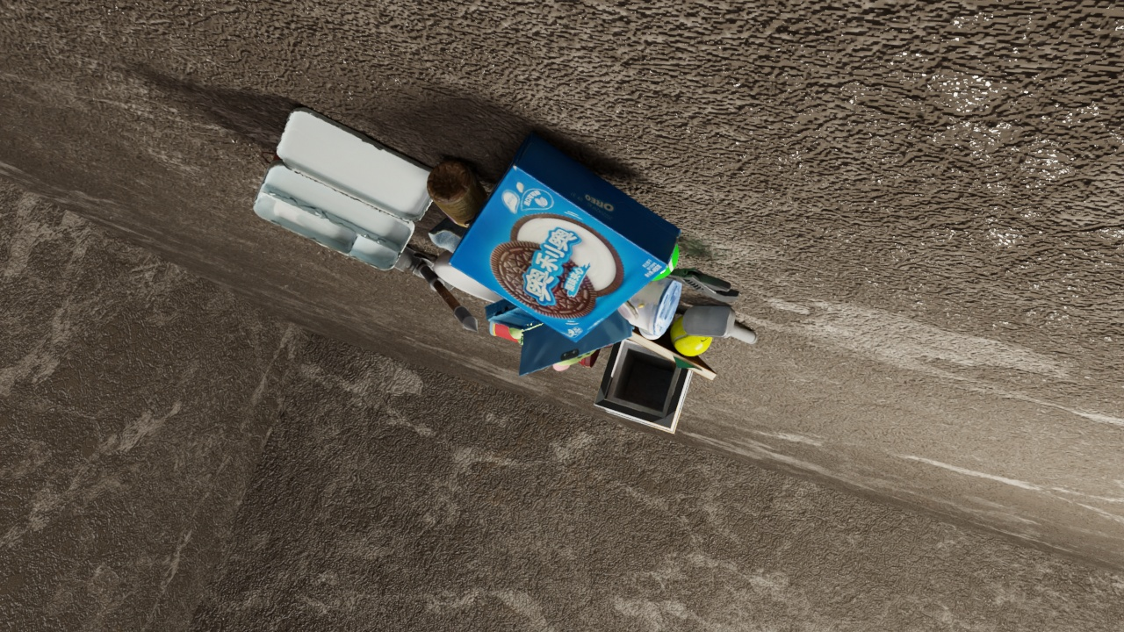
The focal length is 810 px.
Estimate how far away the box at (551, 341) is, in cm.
121.1
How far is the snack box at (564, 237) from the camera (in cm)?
93.1
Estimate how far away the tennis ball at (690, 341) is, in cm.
127.6
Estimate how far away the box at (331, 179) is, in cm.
106.6
